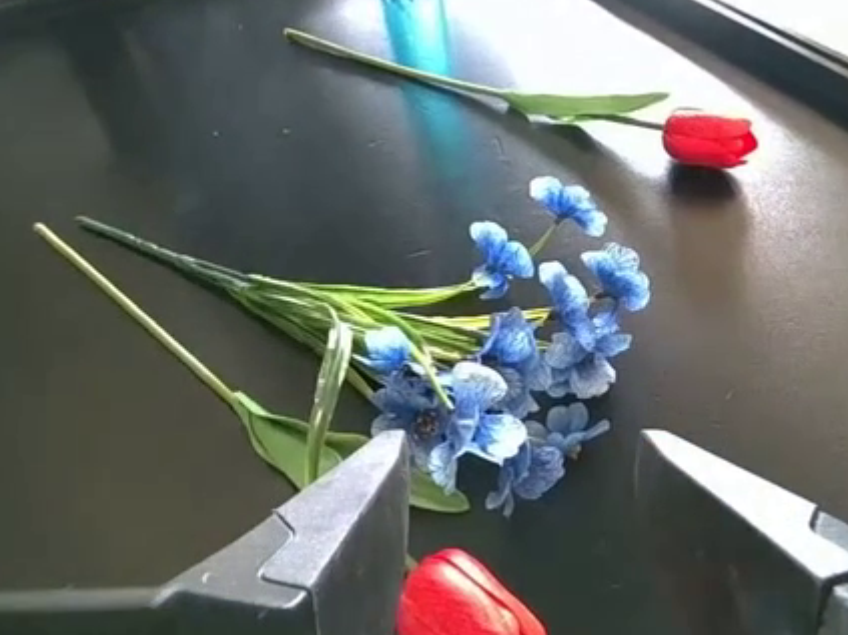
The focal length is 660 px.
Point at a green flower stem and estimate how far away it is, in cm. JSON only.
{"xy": [59, 245], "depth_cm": 33.6}
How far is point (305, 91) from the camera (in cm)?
42.6
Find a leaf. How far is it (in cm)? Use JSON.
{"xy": [536, 105], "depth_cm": 38.5}
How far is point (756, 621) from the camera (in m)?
0.071
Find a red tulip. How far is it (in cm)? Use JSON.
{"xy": [710, 139], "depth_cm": 33.1}
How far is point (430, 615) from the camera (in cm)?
18.5
